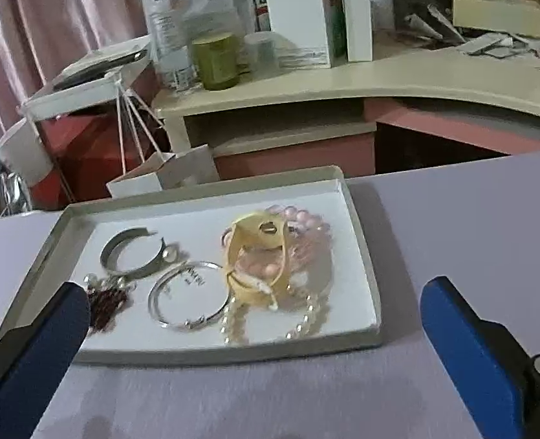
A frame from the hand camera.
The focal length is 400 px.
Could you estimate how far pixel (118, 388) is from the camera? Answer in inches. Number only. 9.9
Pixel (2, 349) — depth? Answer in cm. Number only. 7.2
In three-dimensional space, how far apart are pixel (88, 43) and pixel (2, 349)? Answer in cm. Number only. 107.3
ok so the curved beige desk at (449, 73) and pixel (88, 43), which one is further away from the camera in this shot pixel (88, 43)
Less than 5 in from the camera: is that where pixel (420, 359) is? nope
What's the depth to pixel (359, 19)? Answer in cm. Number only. 66.0
